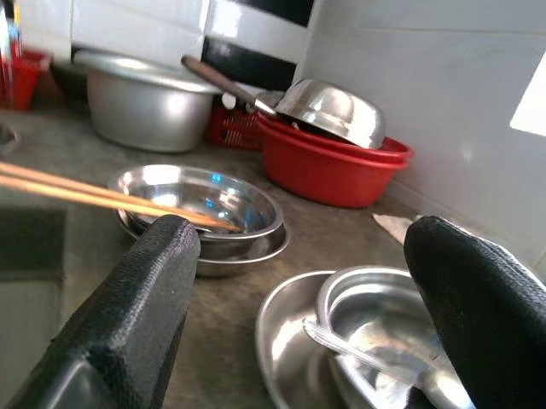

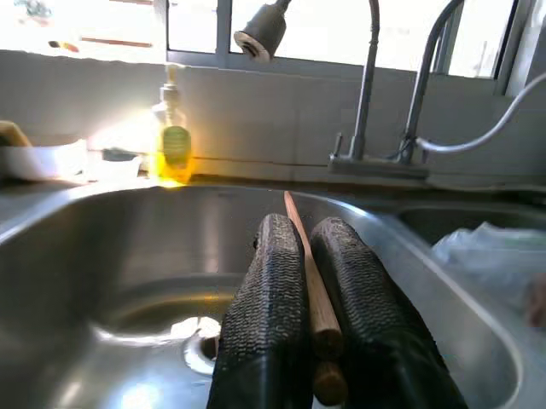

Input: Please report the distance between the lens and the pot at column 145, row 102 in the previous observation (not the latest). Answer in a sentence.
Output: The depth at the pot at column 145, row 102 in the previous observation (not the latest) is 0.509 metres.
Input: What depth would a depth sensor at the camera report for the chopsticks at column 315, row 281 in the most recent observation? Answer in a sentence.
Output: The depth of the chopsticks at column 315, row 281 in the most recent observation is 0.073 metres.
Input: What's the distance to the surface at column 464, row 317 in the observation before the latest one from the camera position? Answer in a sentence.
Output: Measured from the camera, the surface at column 464, row 317 in the observation before the latest one is 0.076 metres away.
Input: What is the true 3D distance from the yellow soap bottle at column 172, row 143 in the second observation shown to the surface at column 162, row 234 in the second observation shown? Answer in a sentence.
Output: The segment joining the yellow soap bottle at column 172, row 143 in the second observation shown and the surface at column 162, row 234 in the second observation shown has a length of 0.151 metres.
